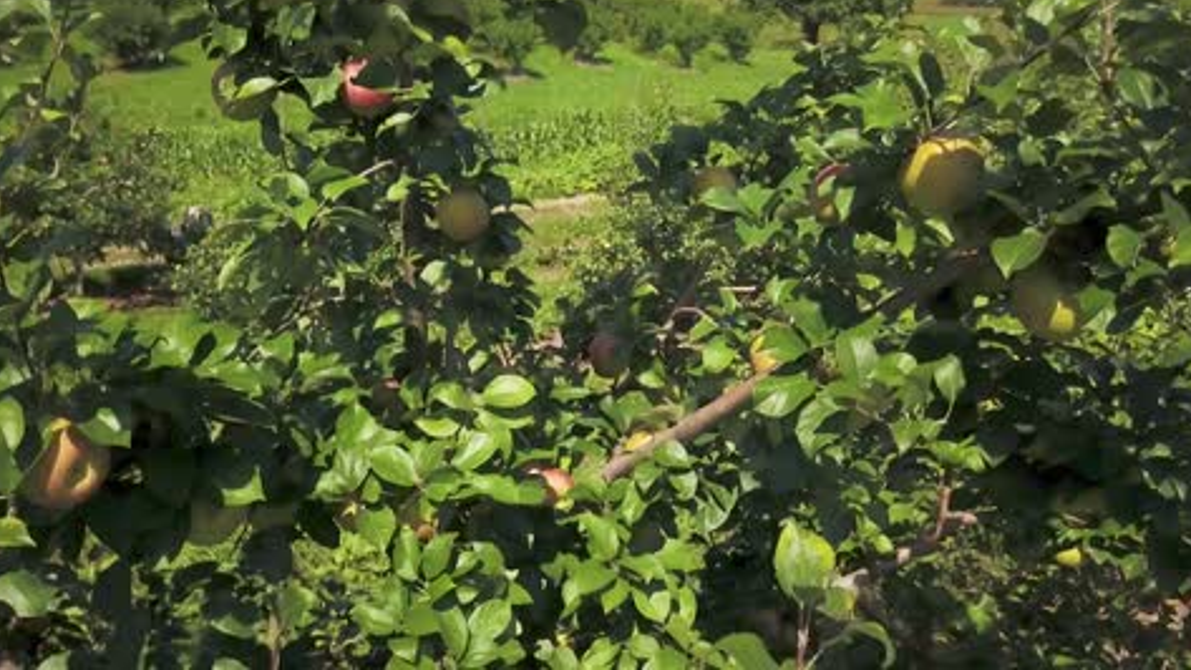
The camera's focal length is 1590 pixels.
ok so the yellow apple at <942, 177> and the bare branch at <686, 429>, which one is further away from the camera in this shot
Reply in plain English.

The bare branch, it's more distant.

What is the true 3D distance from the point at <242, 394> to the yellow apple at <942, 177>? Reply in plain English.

Approximately 0.6 m.

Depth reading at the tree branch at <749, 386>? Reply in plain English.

The tree branch at <749, 386> sits about 1.5 m away.

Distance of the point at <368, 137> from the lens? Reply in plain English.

It's roughly 1.7 m from the lens.

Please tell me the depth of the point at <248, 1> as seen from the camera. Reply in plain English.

That's 1.7 m.

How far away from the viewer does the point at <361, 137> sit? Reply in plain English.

Around 1.8 m.

